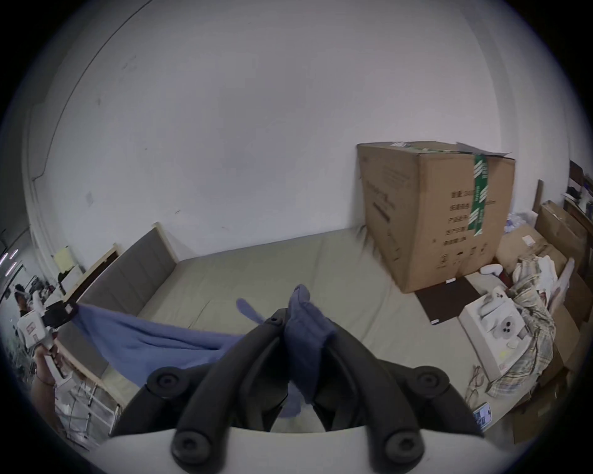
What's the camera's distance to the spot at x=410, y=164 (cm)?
39.7 cm
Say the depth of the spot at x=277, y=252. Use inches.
41.5 in
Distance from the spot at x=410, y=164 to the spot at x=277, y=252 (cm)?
83.8 cm
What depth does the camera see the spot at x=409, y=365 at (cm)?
34.5 cm
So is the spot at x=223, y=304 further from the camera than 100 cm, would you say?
no
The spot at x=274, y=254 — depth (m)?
1.039 m
